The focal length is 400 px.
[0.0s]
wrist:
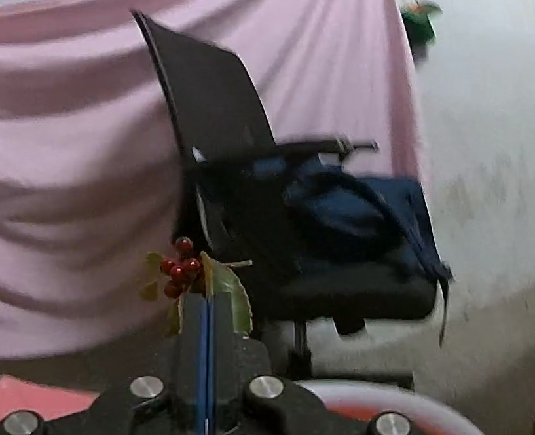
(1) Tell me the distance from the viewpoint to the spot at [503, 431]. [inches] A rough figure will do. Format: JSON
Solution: {"estimate_in": 32}
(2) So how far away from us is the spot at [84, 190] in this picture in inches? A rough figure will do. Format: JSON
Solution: {"estimate_in": 36}
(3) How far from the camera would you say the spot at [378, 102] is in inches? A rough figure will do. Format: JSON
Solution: {"estimate_in": 45}
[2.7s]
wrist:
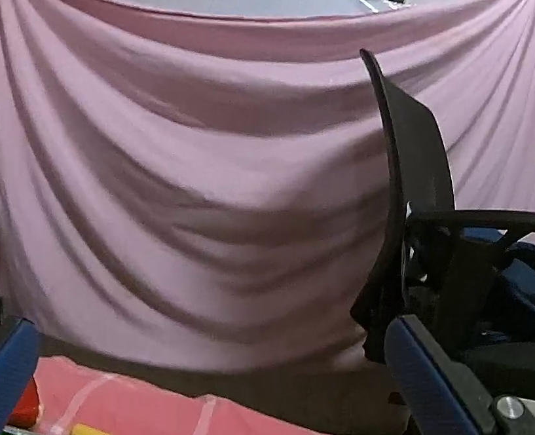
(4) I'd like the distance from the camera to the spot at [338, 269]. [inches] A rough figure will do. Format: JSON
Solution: {"estimate_in": 40}
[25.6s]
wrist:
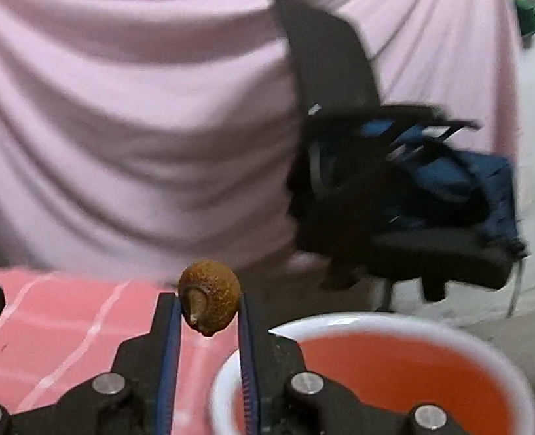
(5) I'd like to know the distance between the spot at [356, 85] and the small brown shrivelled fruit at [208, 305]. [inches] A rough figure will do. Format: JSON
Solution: {"estimate_in": 34}
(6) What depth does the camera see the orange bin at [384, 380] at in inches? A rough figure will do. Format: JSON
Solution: {"estimate_in": 16}
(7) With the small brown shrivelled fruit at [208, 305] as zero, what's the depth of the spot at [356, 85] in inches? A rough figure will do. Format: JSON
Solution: {"estimate_in": 31}
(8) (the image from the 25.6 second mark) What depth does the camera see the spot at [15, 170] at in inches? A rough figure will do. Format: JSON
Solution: {"estimate_in": 40}
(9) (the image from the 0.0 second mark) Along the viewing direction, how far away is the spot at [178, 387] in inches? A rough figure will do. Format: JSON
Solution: {"estimate_in": 3}
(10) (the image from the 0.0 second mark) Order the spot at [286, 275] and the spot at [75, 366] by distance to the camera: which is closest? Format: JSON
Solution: {"estimate": "spot at [286, 275]"}
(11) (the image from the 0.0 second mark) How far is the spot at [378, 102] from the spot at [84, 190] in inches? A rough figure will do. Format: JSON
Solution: {"estimate_in": 34}
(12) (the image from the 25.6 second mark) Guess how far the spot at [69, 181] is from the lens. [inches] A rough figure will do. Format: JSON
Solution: {"estimate_in": 41}
